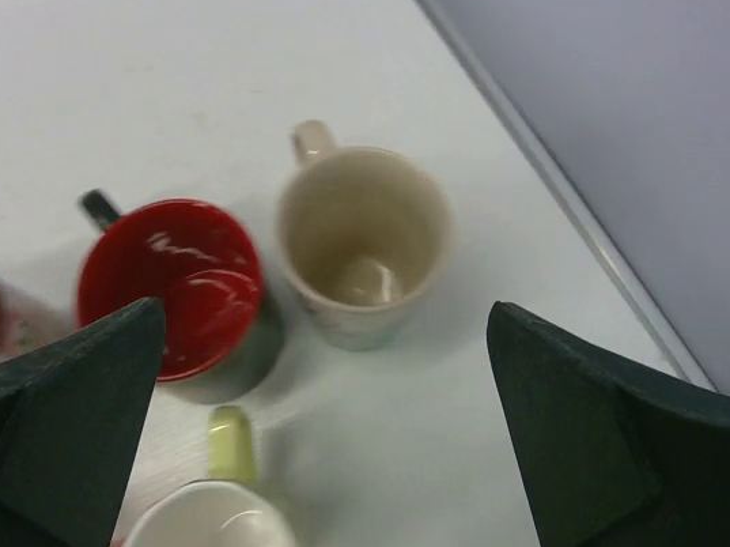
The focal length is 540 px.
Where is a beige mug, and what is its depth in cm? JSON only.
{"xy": [366, 240], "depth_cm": 37.2}
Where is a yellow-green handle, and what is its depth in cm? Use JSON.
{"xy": [231, 445], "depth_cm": 27.0}
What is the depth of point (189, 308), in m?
0.37
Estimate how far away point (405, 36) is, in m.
0.49
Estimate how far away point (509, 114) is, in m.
0.48
